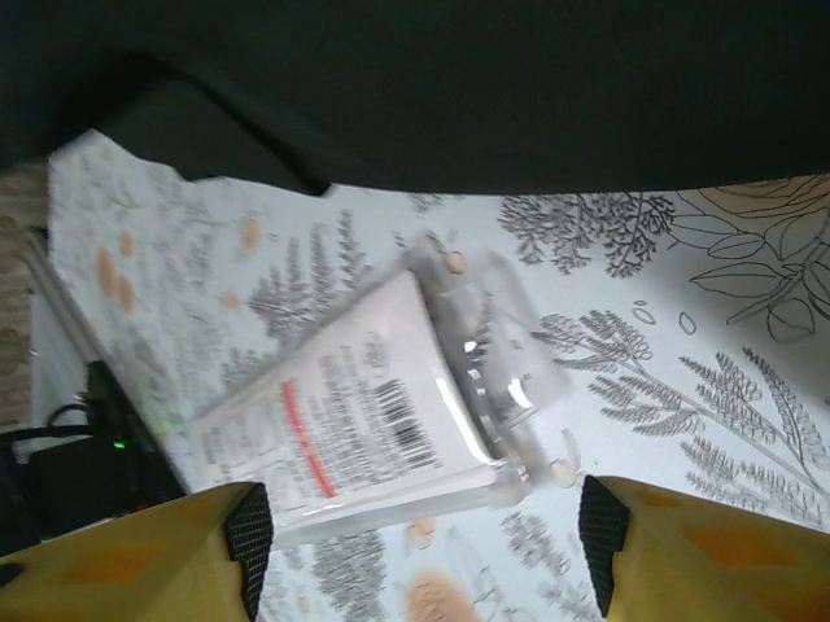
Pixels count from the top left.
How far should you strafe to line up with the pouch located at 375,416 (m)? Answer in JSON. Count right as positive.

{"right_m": -0.017}

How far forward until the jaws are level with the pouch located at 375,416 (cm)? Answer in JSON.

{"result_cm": 8.6}

